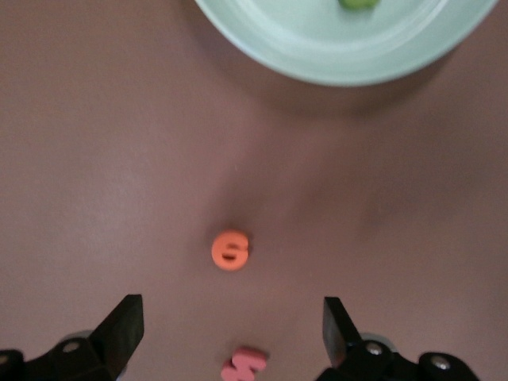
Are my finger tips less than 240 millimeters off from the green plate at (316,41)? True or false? True.
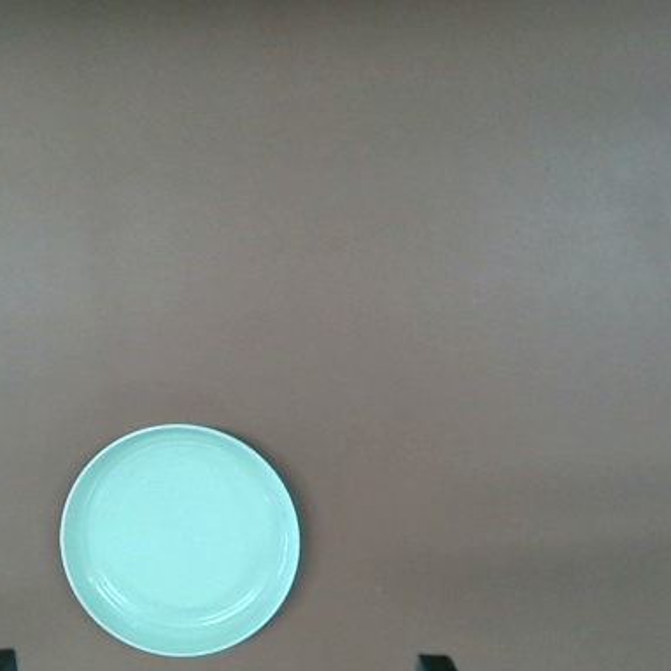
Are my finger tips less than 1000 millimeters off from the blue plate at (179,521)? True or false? True.
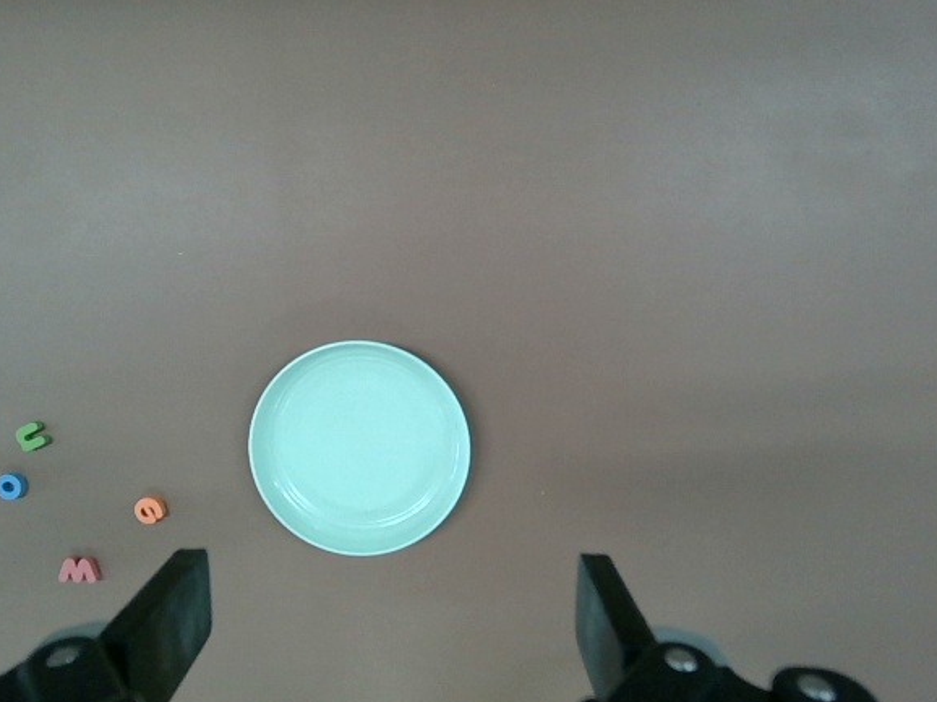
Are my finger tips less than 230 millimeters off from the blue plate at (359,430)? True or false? False.
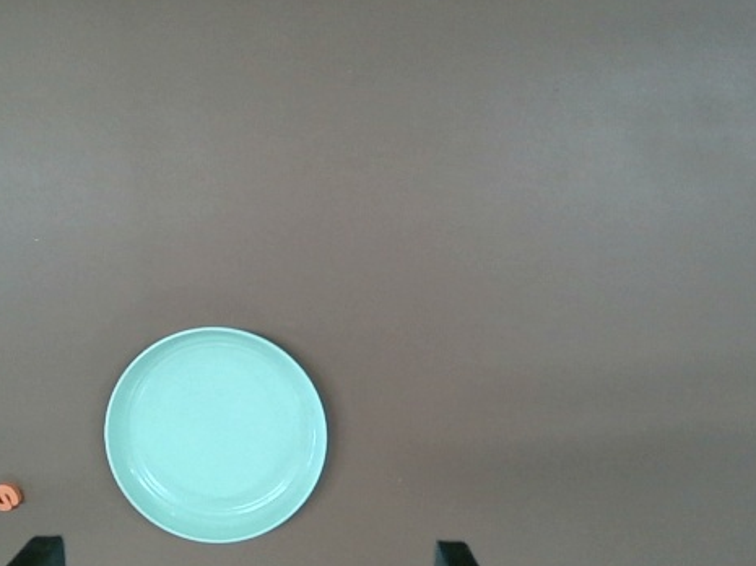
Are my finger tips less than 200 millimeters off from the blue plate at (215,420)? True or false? False.
